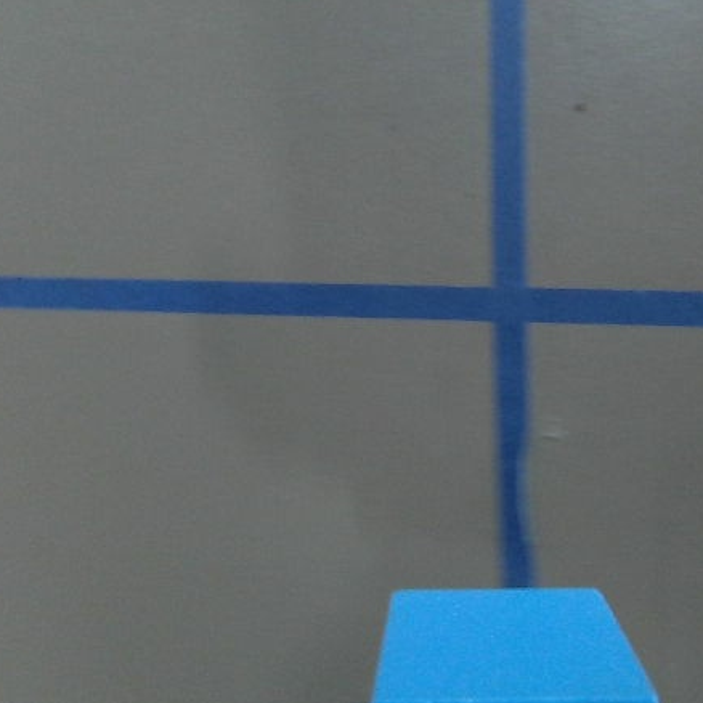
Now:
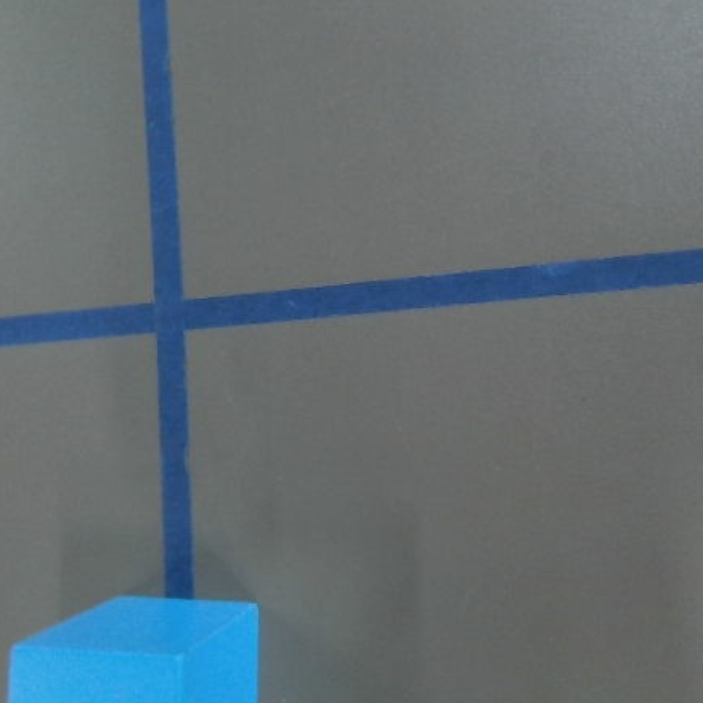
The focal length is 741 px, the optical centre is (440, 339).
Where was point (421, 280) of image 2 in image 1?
out of view
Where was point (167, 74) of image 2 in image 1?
out of view
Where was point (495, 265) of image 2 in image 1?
out of view
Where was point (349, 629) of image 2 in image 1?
out of view
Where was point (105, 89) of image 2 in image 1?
out of view
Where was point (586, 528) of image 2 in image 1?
out of view
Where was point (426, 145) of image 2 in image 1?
out of view
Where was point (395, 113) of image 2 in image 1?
out of view
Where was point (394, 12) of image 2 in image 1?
out of view
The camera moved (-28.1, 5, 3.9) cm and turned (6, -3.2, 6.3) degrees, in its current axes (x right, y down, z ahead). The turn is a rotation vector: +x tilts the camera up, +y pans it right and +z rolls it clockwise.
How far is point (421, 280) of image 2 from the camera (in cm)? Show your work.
Same point in image 1: out of view, so can't triangulate
Estimated depth: about 23.0 cm
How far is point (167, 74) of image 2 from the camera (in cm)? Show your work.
Same point in image 1: out of view, so can't triangulate
Estimated depth: about 25.0 cm
